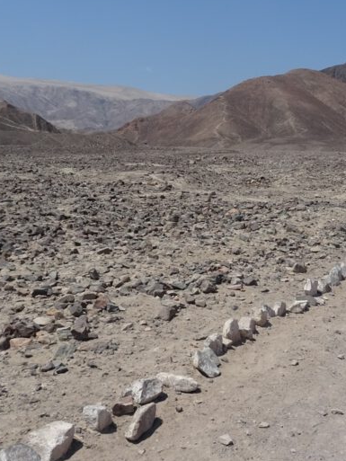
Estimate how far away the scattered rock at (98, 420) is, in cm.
454.7
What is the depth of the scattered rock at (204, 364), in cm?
561.7
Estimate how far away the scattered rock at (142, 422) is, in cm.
447.3
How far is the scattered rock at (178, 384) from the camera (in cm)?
524.2
